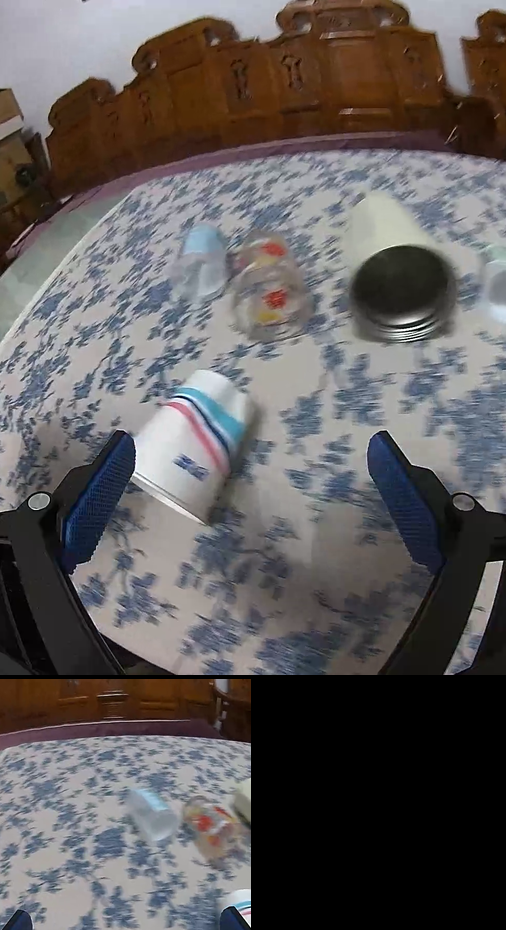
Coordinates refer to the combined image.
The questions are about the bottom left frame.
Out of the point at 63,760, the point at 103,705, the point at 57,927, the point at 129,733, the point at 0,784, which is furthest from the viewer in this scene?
the point at 103,705

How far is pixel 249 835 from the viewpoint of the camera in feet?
1.170

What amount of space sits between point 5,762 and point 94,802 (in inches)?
13.72

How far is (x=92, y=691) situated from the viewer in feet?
4.032

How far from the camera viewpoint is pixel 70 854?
324 millimetres

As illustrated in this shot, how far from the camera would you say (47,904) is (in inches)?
10.06

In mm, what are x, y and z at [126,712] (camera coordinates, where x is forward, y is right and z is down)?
(1282, 6, -531)

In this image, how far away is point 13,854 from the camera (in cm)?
32.4

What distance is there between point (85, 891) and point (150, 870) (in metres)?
0.090

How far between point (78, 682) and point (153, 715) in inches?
18.38

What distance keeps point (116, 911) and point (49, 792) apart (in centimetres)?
29.3

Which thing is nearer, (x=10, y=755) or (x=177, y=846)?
(x=177, y=846)

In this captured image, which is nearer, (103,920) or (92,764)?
(103,920)

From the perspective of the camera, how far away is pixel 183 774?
0.519 metres

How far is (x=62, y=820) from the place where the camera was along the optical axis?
385 millimetres

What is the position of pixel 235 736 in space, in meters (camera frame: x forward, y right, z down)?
(1.008, 0.513, -0.340)

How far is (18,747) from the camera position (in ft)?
2.229

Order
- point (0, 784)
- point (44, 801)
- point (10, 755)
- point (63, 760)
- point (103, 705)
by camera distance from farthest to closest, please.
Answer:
point (103, 705)
point (10, 755)
point (63, 760)
point (0, 784)
point (44, 801)

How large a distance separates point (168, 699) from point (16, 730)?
888mm

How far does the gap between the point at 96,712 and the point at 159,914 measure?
4.047ft

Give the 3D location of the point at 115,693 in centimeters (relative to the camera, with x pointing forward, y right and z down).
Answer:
(124.1, -5.8, -63.9)

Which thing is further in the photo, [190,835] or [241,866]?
[190,835]

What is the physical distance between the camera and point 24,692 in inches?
47.19
